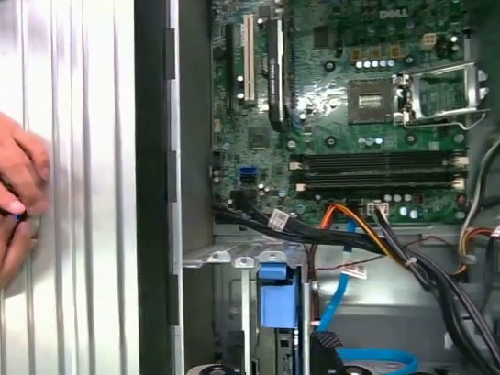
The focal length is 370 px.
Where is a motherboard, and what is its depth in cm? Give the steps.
Position in the image: (327, 115)
Edges: (213, 103), (466, 103)
Span in the image = 466 - 213 = 253 px
Physical span: about 24.2 cm
Depth = focal length * physical span / span in the image = 370 * 24.2 / 253 = 35.4 cm
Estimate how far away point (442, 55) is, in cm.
34.0
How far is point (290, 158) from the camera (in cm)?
34.6
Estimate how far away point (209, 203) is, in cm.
36.4
